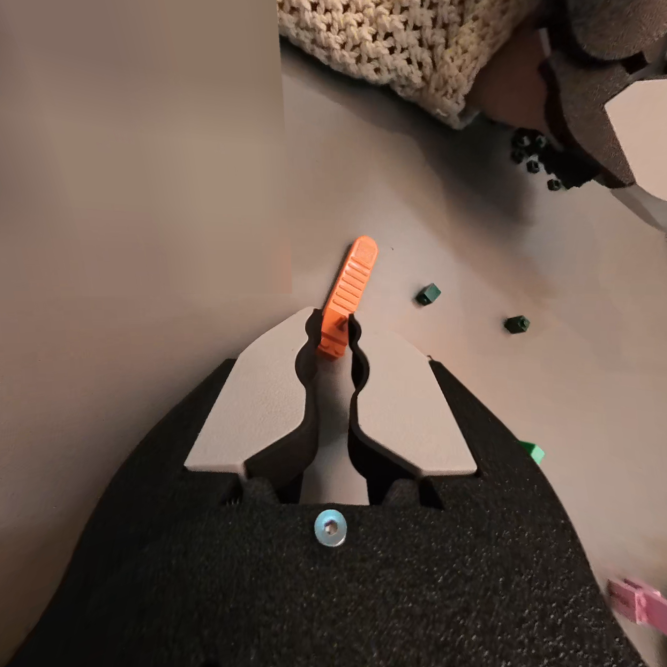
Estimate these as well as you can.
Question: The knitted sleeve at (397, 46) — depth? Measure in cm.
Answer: Its depth is about 15.4 cm.

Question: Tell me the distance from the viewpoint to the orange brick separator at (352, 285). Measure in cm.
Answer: The camera is 15.1 cm from the orange brick separator at (352, 285).

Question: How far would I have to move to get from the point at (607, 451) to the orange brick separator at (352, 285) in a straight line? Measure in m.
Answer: It's about 0.218 m.

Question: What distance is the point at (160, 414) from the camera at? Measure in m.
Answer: Around 0.122 m.

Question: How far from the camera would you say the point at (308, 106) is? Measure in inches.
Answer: 6.6 in.

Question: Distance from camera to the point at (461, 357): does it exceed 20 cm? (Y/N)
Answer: N

